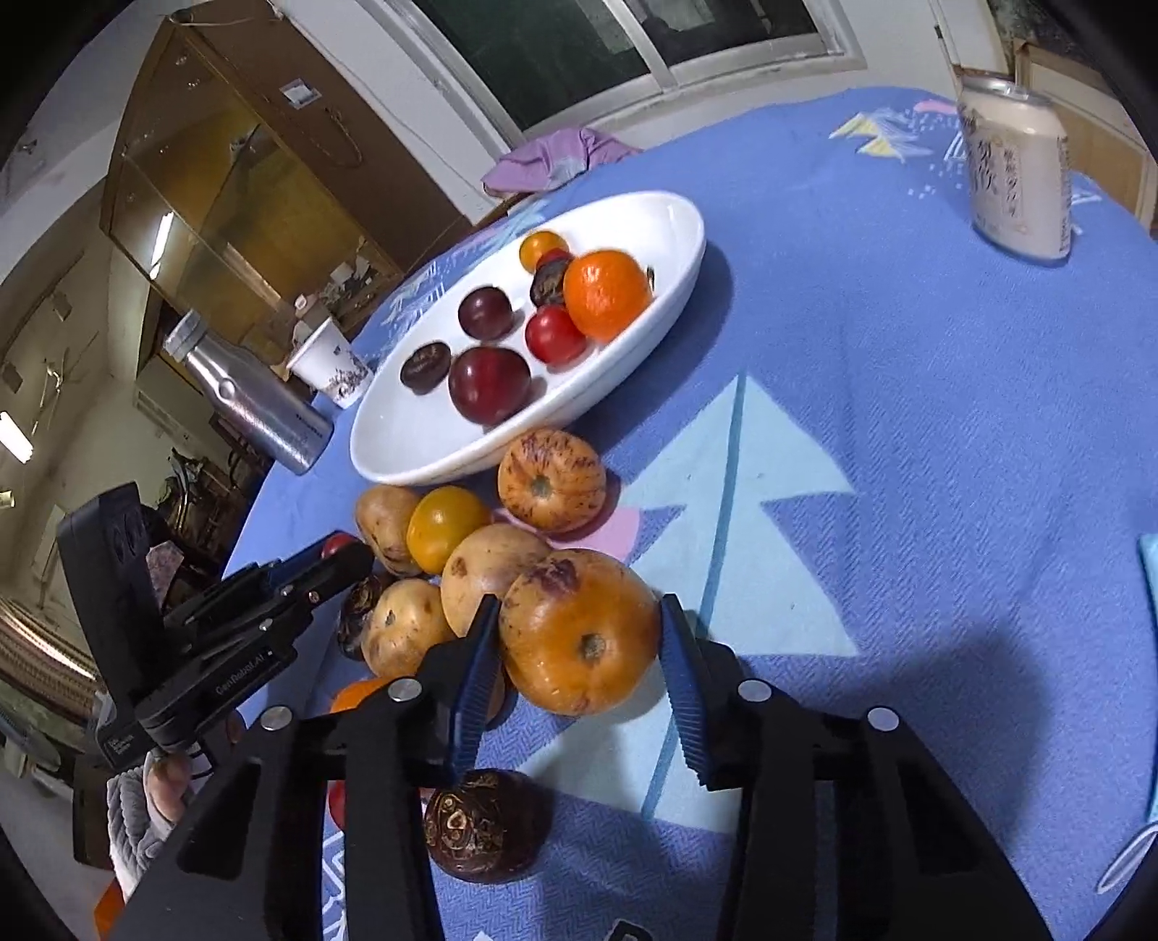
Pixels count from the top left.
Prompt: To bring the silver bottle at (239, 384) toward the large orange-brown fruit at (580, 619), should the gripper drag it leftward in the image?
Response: no

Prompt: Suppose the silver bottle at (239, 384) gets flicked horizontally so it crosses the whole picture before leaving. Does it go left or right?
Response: right

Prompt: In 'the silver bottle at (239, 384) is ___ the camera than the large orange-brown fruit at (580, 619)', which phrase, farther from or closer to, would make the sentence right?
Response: farther from

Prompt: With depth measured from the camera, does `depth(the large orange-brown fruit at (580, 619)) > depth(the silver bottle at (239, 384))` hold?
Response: no

